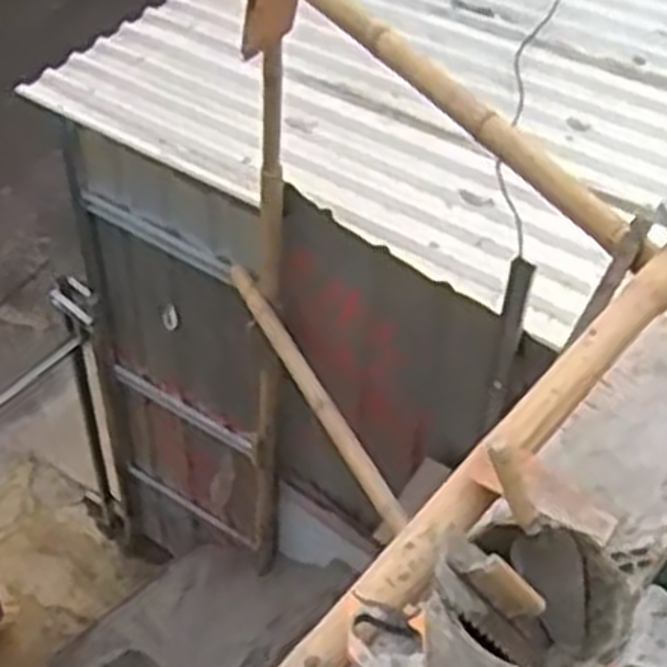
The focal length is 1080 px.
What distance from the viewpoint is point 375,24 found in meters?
2.755

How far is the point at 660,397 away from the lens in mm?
1784

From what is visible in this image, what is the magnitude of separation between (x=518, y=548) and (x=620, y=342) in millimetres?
553

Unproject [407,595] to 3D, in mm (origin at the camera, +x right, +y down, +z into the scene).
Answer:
(110, 388, 1592)

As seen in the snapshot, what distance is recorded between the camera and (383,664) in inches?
56.75

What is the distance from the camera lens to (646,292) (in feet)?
6.404

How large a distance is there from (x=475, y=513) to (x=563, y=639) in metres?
0.242

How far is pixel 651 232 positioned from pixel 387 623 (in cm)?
107.3

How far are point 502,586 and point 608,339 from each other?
2.139ft

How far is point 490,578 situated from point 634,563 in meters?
0.301

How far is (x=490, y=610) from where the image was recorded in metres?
1.389

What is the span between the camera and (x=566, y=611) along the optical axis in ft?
4.819

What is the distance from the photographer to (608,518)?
1.606 metres

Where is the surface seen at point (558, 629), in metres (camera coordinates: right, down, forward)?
(0.307, 0.405, 1.471)

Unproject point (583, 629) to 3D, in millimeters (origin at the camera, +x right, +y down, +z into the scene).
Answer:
(336, 400, 1456)

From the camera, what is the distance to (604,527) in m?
1.587

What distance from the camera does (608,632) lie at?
1410 millimetres

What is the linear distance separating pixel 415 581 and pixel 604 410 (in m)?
0.426
